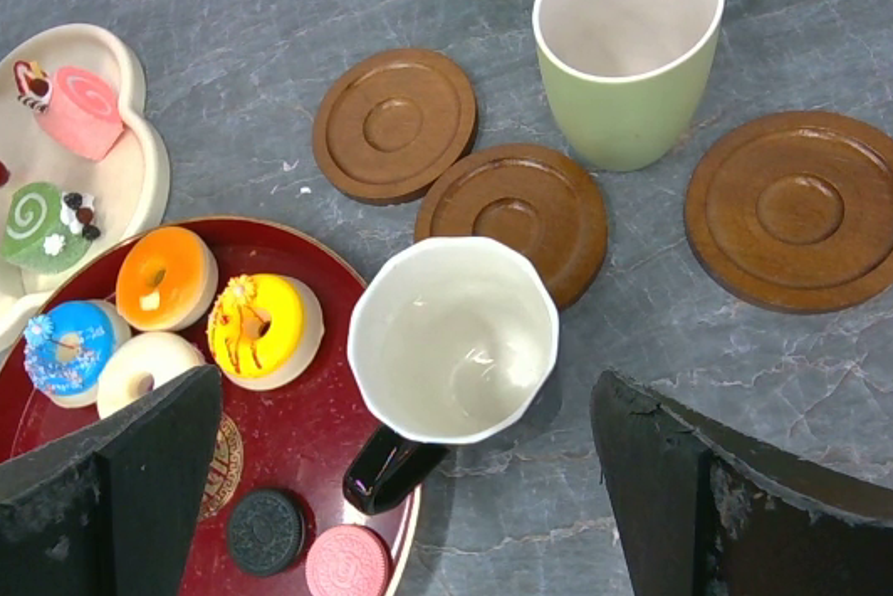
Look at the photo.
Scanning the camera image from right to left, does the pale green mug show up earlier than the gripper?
Yes
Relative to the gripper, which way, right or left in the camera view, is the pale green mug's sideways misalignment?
Right
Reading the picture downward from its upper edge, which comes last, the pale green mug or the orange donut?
The orange donut
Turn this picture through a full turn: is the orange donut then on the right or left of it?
Left
